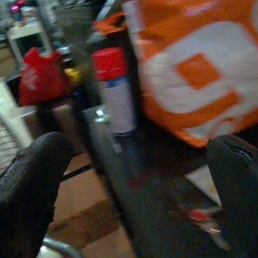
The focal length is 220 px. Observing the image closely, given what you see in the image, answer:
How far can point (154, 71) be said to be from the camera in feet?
1.312

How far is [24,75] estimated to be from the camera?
0.991 m

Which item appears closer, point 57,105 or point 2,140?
point 2,140

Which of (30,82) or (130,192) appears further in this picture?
(30,82)

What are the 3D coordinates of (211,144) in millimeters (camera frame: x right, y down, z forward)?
(37, 7, 98)

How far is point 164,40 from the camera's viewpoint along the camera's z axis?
365 millimetres

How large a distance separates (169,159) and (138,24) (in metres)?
0.269

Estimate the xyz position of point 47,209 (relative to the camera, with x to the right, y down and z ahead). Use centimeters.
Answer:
(-2.9, 2.9, 7.5)

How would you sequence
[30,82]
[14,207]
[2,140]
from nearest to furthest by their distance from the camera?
[14,207] < [2,140] < [30,82]

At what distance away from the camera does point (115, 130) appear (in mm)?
547

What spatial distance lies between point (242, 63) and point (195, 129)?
0.144m

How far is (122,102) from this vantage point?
0.505m

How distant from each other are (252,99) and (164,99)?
0.571 feet

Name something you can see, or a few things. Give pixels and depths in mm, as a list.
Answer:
- keys (200, 216): 332 mm

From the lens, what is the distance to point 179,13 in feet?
1.115

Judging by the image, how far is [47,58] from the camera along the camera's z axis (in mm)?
989

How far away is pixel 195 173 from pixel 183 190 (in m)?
0.040

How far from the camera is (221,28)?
0.347 metres
